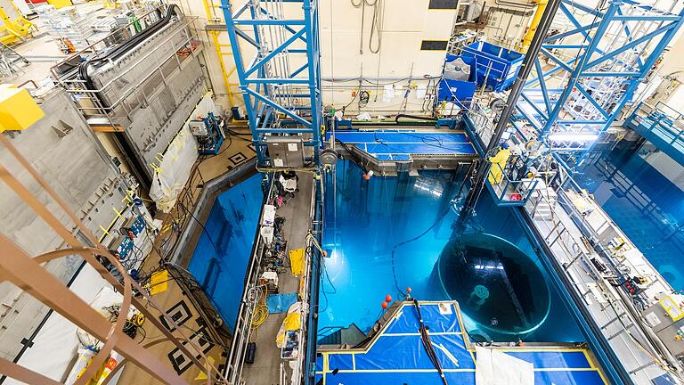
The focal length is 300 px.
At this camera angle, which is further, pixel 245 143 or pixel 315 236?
pixel 245 143

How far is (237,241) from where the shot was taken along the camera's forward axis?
30.1 feet

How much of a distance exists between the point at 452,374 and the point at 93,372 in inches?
238

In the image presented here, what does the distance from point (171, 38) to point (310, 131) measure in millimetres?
5225

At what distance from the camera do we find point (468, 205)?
1014cm

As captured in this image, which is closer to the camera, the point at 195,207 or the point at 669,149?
the point at 195,207

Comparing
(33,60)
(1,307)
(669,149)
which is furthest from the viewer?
(669,149)

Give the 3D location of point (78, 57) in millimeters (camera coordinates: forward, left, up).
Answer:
(7254, 6299, 3229)

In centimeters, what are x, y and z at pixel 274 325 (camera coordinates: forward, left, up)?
(543, 120, -239)

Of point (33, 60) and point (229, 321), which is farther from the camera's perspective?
point (33, 60)

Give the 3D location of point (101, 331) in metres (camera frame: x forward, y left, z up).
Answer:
(1.75, 1.39, -0.80)

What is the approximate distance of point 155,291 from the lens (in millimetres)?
7109

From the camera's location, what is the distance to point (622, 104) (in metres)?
8.70

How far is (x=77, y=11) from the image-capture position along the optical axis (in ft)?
28.3

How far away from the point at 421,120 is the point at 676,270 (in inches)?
340

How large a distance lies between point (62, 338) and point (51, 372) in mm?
536

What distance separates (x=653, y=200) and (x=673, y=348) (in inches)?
305

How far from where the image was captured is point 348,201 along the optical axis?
10.4 m

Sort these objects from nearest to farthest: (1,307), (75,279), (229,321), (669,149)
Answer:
(1,307), (75,279), (229,321), (669,149)

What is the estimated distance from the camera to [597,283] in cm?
644

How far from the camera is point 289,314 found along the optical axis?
17.5 feet

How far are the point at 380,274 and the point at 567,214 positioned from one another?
5220 mm

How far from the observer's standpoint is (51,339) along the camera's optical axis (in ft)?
17.2
